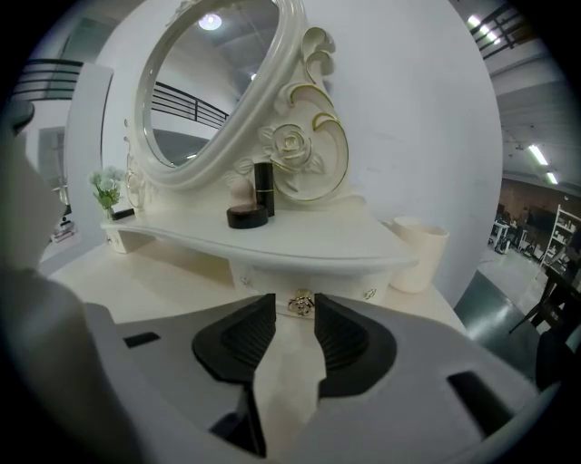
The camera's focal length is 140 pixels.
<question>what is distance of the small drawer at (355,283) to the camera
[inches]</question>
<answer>Roughly 4.7 inches.</answer>
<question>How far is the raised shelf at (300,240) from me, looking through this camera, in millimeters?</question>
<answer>Its depth is about 125 millimeters.</answer>
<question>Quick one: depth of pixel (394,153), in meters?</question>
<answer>Close to 0.194 meters.</answer>
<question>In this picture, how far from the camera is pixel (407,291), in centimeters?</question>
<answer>Close to 15.1 centimeters.</answer>
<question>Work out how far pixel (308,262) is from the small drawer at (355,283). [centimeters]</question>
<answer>approx 6.0 centimeters</answer>
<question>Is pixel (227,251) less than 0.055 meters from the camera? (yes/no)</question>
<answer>no</answer>
